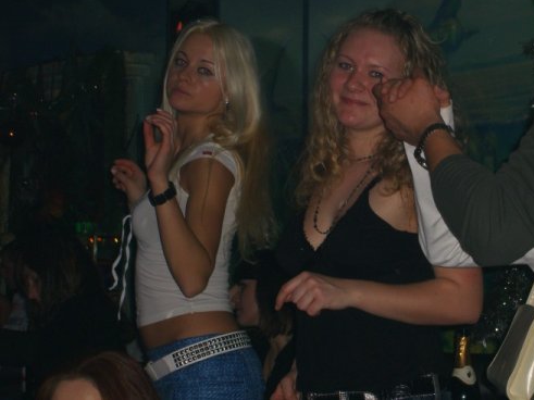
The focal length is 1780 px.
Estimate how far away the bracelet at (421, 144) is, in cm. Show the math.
Edges: (445, 123), (417, 163)
True span ≈ 7.8 cm
Apparent span = √((445 − 417)² + (163 − 123)²) = 49 px
Distance from the camera = focal length × true span ÷ apparent span = 1780 × 7.8 ÷ 49 = 283.3 cm
